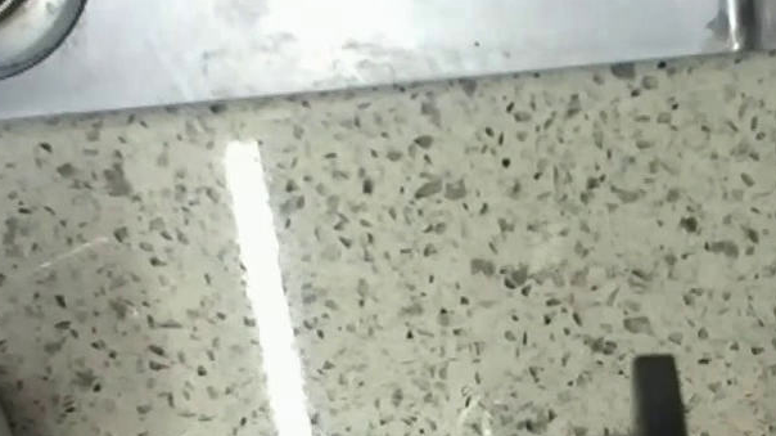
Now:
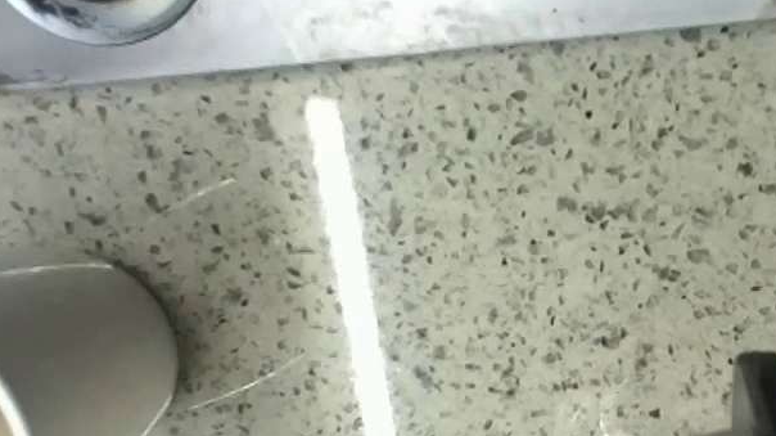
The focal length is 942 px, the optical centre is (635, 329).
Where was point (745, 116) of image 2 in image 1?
[688, 164]
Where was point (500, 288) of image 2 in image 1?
[405, 366]
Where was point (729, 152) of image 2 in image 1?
[669, 205]
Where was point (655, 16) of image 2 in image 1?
[588, 50]
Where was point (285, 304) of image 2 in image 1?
[147, 388]
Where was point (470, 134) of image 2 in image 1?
[367, 186]
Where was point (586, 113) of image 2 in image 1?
[503, 162]
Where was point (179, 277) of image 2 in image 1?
[15, 358]
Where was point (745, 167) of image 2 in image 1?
[689, 222]
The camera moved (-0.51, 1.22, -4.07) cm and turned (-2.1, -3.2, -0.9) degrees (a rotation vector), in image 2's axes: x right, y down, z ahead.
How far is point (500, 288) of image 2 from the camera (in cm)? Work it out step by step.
In image 1: (405, 366)
Lens distortion: small
With the camera's turn undone = (405, 366) rotated by (2.1, 3.2, 0.9) degrees = (460, 328)
Shift in x = 460 − 500 = -40 px
Pixels from centre = 460 − 635 = -175 px
Depth = (focal length × move right − pixels from centre × move ahead) / shift = (942 × (-0.51) − (-175) × (-4.07)) / (-40) = (-480.42 − 712.25) / (-40) = -1192.67 / (-40) = 29.8 cm
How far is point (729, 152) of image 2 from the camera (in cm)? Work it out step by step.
In image 1: (669, 205)
Lens distortion: small
With the camera's turn undone = (669, 205) rotated by (2.1, 3.2, 0.9) degrees = (724, 170)
Shift in y = 170 − 152 = 18 px
Pixels from centre = 170 − 329 = -159 px
Depth = (focal length × move down − pixels from centre × move ahead) / shift = (942 × 1.22 − (-159) × (-4.07)) / 18 = (1149.24 − 647.13) / 18 = 502.11 / 18 = 27.9 cm
